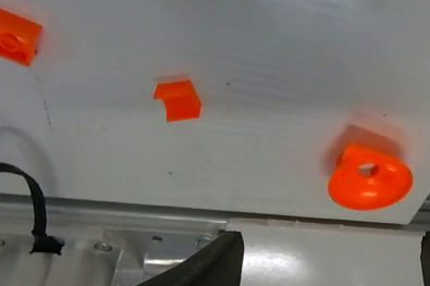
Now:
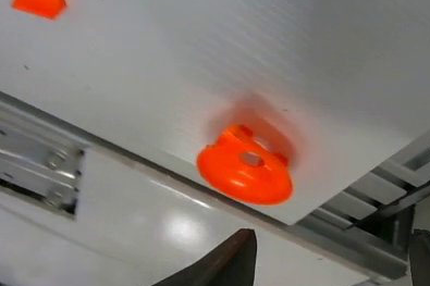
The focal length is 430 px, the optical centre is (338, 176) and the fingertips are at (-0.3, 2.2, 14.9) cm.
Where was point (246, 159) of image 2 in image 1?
[362, 173]
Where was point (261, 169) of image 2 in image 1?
[381, 173]
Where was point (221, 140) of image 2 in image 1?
[342, 164]
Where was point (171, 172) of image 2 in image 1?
[298, 217]
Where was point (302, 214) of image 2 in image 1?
[416, 209]
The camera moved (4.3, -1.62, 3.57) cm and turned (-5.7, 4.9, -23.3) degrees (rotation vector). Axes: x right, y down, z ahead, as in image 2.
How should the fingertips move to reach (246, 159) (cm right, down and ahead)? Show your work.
Same point in image 1: (362, 173)
Lens distortion: small
With the camera's turn undone = (362, 173) rotated by (5.7, -4.9, 23.3) degrees = (334, 134)
Parallax in x = 334 - 246 = 88 px
Pixels from centre = 334 - 338 = -4 px
Depth = (focal length * move right - pixels from centre * move ahead) / parallax = (430 * 4.3 - (-4) * 3.57) / 88 = (1849 - (-14.28)) / 88 = 1863.28 / 88 = 21.2 cm
Right of the camera = (x - centre x) * depth / focal length = (246 - 338) * 21.2 / 430 = -4.5 cm
Down from the camera = (y - centre y) * depth / focal length = (159 - 176) * 21.2 / 430 = -0.8 cm
From the fingertips = (right, down, depth) - fingertips = (-4.5, -0.8, 21.2) - (-0.3, 2.2, 14.9) = (-4.2, -3.0, 6.3) cm
If I closed now, would that point be between the fingertips? no
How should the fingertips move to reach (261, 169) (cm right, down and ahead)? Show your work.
Same point in image 1: (381, 173)
Lens distortion: small
With the camera's turn undone = (381, 173) rotated by (5.7, -4.9, 23.3) degrees = (351, 141)
Parallax in x = 351 - 261 = 90 px
Pixels from centre = 351 - 338 = 13 px
Depth = (focal length * move right - pixels from centre * move ahead) / parallax = (430 * 4.3 - 13 * 3.57) / 90 = (1849 - 46.41) / 90 = 1802.59 / 90 = 20.0 cm
Right of the camera = (x - centre x) * depth / focal length = (261 - 338) * 20.0 / 430 = -3.6 cm
Down from the camera = (y - centre y) * depth / focal length = (169 - 176) * 20.0 / 430 = -0.3 cm
From the fingertips = (right, down, depth) - fingertips = (-3.6, -0.3, 20.0) - (-0.3, 2.2, 14.9) = (-3.3, -2.5, 5.1) cm
If I closed now, would that point be between the fingertips? no
